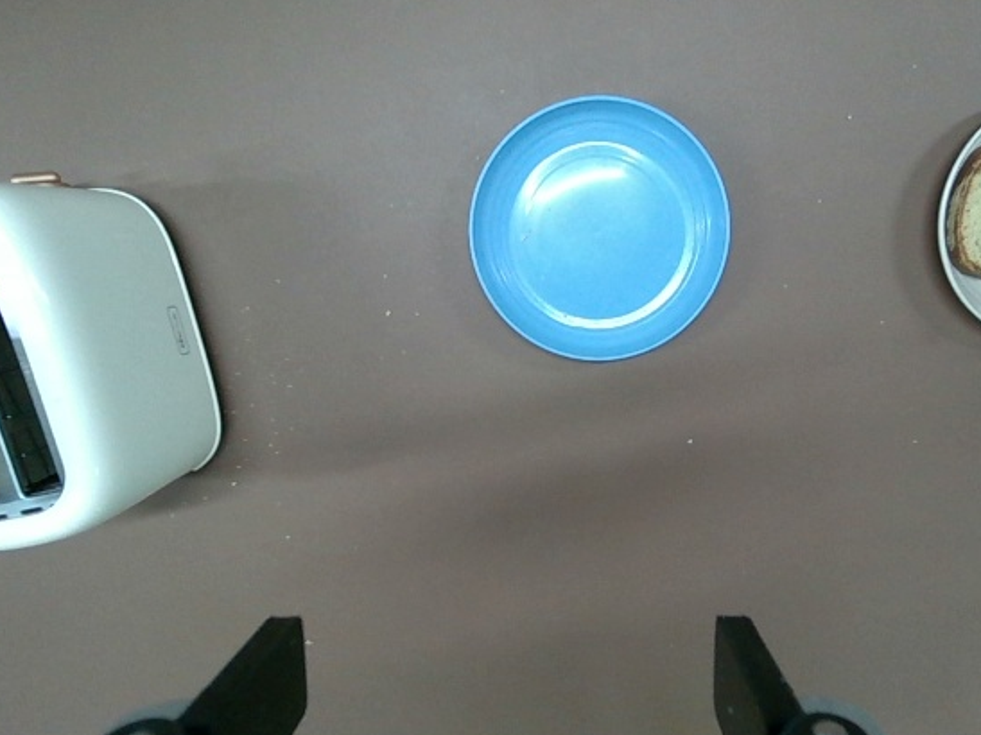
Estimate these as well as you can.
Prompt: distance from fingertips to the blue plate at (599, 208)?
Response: ~42.3cm

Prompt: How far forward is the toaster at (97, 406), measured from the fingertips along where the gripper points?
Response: ~25.9cm

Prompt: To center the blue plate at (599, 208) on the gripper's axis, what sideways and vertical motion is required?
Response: right by 4.3cm, up by 15.2cm

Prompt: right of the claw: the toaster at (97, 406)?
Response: nope

